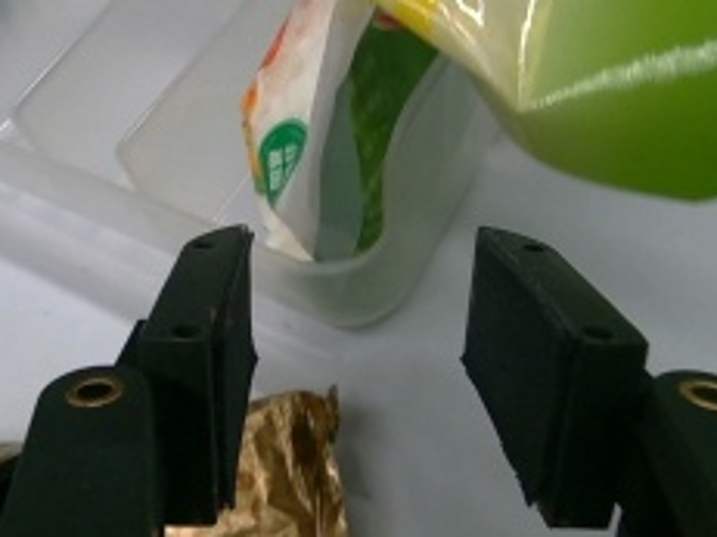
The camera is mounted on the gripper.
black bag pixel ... Black bag not found
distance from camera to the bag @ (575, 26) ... 8.9 cm
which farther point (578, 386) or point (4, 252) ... Point (4, 252)
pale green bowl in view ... No
